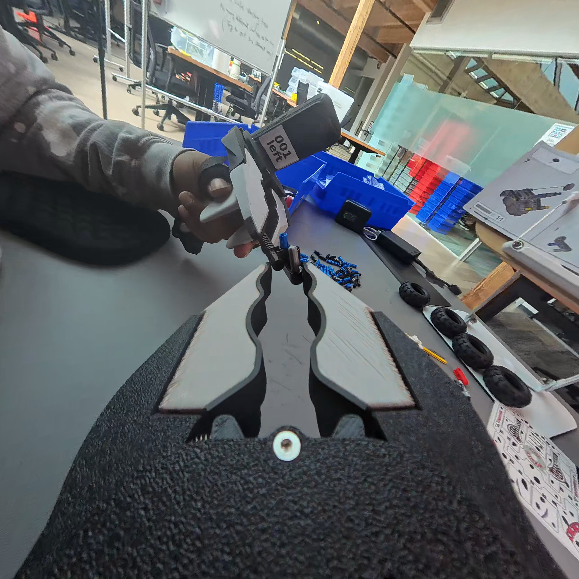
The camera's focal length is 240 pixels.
Of pixel <229, 70> and the blue pin located at <283, 240>, the shallower in depth is the blue pin located at <283, 240>.
Pixel <16, 33> is at a depth of 285.8 cm.
Looking through the camera, the black connector located at <289, 261> is about 14.0 cm away.
From the black connector located at <289, 261> to the blue pin located at <283, 240> it is 1.3 cm.
By my estimate, pixel <399, 400> is 6.5 cm from the camera.
